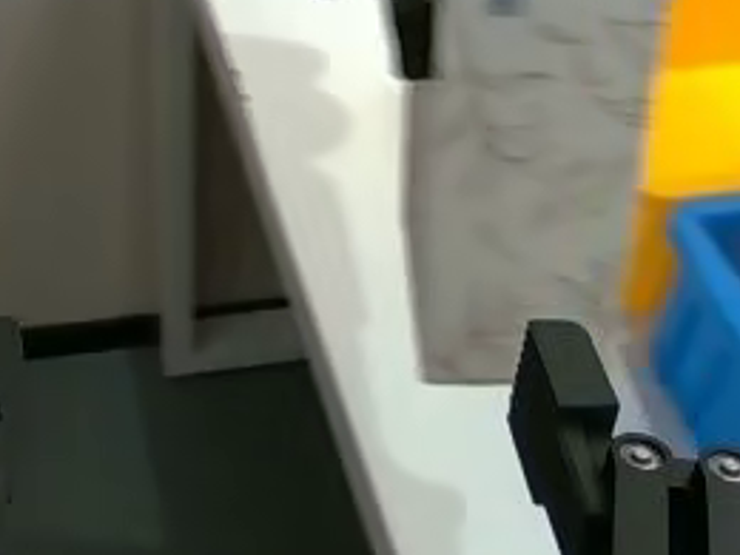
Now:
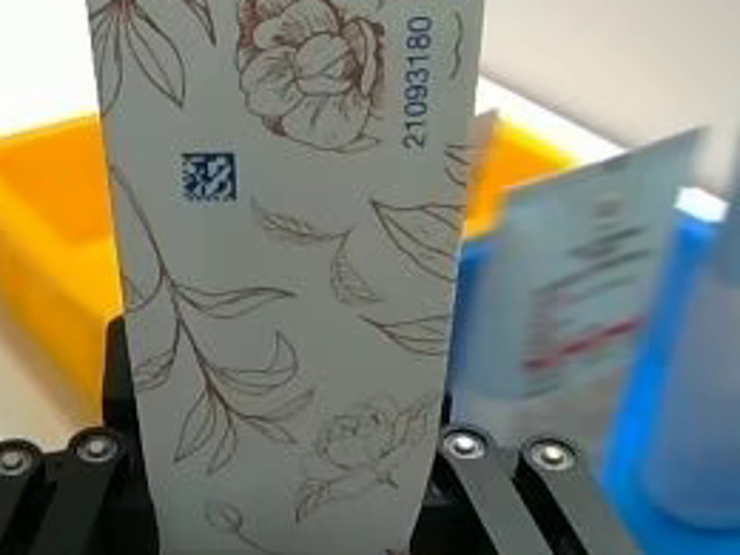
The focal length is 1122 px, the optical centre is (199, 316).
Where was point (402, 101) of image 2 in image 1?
moved
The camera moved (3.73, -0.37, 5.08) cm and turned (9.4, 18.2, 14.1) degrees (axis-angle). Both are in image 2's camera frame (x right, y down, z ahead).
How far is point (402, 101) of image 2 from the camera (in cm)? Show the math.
Match in image 1: it moved, so can't triangulate
Estimated depth ≈ 12.0 cm
